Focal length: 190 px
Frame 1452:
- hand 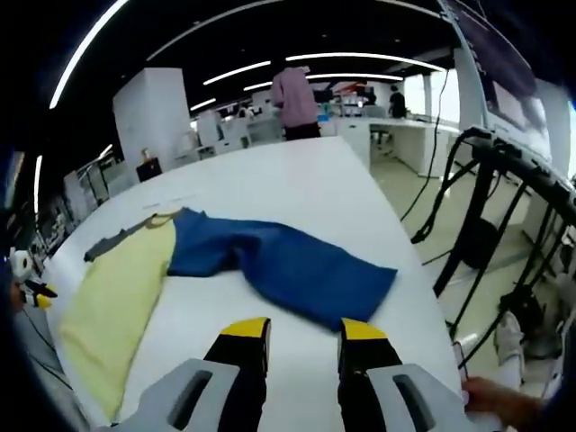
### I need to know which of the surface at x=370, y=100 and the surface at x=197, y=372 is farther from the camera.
Farther: the surface at x=370, y=100

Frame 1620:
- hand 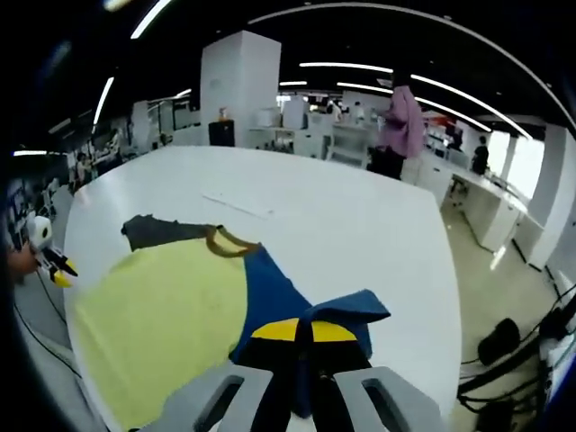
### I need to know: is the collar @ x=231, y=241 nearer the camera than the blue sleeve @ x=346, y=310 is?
nope

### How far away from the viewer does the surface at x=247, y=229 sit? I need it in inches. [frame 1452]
Roughly 10.1 in.

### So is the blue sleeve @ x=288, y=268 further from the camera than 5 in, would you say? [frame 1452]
yep

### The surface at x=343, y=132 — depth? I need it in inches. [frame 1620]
Depth: 76.8 in.

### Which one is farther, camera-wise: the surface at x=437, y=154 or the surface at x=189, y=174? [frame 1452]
The surface at x=437, y=154 is further.

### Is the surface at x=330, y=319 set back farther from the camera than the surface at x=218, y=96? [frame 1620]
nope

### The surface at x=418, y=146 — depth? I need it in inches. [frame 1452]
About 81.2 in.

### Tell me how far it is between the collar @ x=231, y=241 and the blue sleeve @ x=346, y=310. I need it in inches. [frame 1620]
Around 12.6 in.

